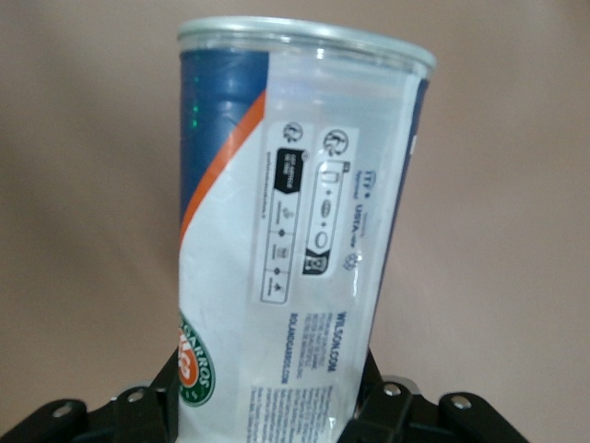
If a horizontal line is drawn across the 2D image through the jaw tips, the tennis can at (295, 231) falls above it.
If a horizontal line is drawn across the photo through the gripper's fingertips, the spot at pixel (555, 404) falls below it.
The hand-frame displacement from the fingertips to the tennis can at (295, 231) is 0.4 inches to the right, 2.6 inches up and 2.4 inches back.
